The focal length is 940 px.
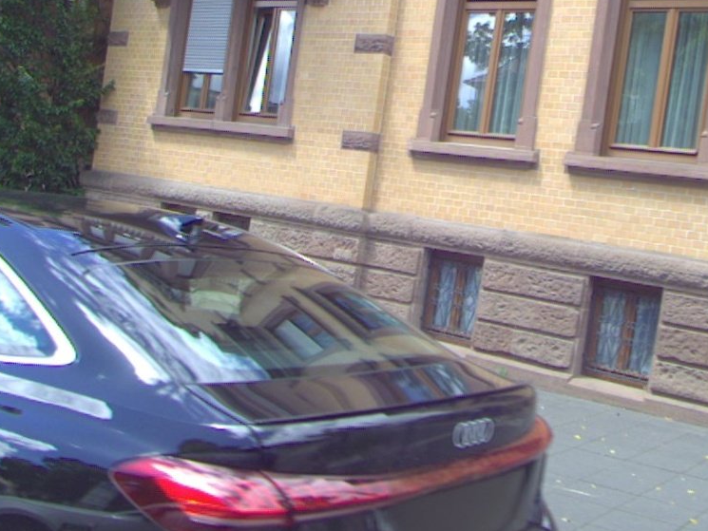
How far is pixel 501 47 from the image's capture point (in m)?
9.88

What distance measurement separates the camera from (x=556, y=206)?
9.22 m

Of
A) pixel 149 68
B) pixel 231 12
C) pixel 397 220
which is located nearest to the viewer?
pixel 397 220

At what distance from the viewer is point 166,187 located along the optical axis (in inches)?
497

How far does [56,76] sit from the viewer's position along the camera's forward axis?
13.5 m

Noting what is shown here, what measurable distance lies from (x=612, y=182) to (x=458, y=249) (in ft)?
5.92

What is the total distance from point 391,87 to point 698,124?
136 inches

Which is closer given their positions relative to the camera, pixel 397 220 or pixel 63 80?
pixel 397 220

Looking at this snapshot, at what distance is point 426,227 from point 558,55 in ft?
7.31

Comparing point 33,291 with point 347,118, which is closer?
point 33,291

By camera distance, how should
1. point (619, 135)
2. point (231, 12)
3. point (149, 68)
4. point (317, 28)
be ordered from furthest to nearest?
point (149, 68)
point (231, 12)
point (317, 28)
point (619, 135)

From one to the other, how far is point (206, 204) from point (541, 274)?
479 cm

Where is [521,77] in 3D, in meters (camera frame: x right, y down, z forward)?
(1.82, -1.97, 10.01)

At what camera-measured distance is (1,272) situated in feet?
8.46

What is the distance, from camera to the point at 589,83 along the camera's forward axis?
8990 mm

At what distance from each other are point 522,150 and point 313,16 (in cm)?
334

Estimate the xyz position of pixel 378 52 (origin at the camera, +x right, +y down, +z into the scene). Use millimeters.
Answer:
(292, -2318, 10569)

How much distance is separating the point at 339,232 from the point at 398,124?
1348mm

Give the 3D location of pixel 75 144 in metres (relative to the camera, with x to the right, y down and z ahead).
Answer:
(-4.00, -1.70, 13.97)

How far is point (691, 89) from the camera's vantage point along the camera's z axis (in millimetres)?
8787

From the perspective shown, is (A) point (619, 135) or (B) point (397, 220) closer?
(A) point (619, 135)

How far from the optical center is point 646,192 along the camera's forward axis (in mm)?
8598

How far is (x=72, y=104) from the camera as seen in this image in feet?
42.8
